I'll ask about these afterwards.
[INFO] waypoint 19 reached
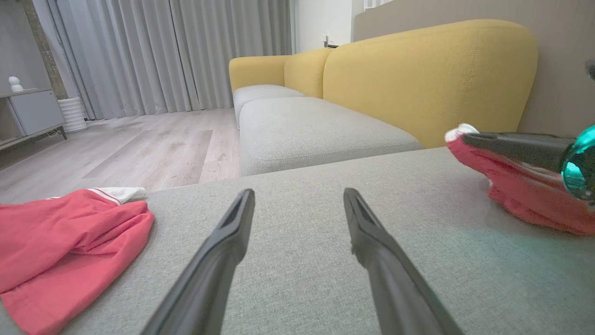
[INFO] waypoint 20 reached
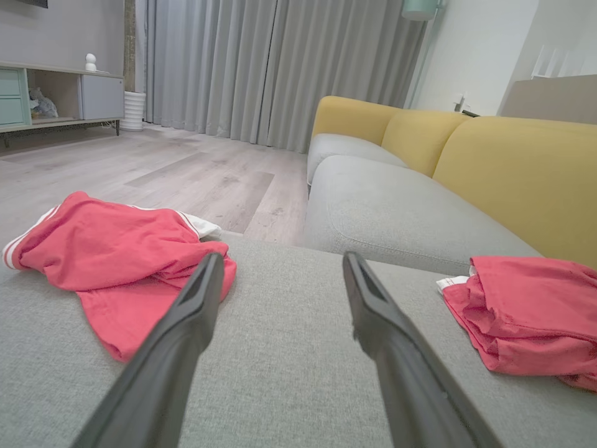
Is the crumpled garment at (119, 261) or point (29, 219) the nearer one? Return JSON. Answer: {"estimate": "crumpled garment at (119, 261)"}
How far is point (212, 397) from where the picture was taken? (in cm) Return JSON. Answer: {"estimate_cm": 19.3}
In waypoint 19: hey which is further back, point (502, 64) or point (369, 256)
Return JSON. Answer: {"estimate": "point (502, 64)"}
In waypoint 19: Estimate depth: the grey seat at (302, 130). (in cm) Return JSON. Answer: {"estimate_cm": 73.0}
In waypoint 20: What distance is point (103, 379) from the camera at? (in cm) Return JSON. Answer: {"estimate_cm": 18.9}
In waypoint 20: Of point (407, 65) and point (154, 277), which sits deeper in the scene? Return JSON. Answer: {"estimate": "point (407, 65)"}
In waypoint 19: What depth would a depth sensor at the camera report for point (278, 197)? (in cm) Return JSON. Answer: {"estimate_cm": 32.7}
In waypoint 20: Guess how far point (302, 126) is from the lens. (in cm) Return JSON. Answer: {"estimate_cm": 364.5}
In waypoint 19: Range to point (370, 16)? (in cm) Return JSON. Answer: {"estimate_cm": 148.6}
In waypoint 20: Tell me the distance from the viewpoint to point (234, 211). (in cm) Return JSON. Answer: {"estimate_cm": 153.0}
